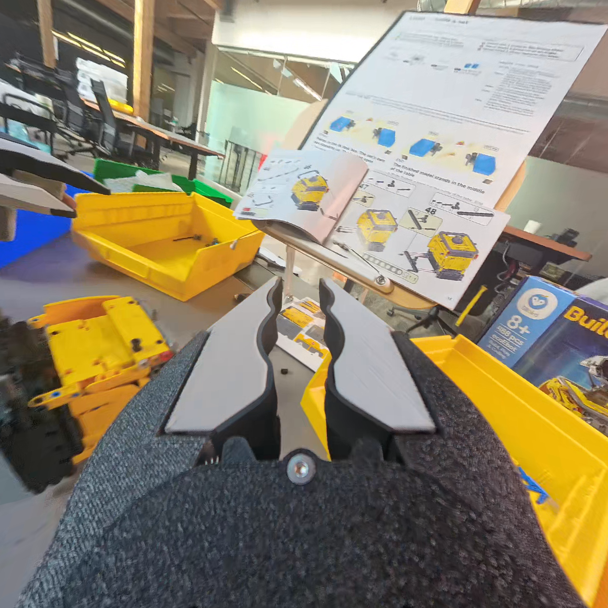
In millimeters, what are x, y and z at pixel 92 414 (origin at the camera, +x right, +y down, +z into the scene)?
(-151, 79, 182)

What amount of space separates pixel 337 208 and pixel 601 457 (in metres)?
0.427

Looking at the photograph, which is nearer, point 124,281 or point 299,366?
point 299,366

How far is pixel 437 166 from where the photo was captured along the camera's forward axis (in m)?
0.331

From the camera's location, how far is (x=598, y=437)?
0.293m

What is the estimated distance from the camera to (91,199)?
0.404 m

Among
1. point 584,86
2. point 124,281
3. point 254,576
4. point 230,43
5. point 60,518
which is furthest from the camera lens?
point 230,43

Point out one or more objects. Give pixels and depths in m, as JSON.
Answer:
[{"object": "model", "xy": [98, 348], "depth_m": 0.197}]

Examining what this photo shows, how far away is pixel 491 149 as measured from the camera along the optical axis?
1.029 ft

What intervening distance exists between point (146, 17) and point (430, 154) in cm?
602.7

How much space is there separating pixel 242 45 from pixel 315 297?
19.970 ft

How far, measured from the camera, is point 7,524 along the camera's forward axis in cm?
16.4

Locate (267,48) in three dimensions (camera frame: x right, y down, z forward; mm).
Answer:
(-603, -4247, 4242)

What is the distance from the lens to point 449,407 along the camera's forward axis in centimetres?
6.8

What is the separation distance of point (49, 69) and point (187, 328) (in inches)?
222.55

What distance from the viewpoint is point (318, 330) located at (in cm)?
46.0

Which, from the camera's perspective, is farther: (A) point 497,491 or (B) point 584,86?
(B) point 584,86

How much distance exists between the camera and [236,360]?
8.1 centimetres
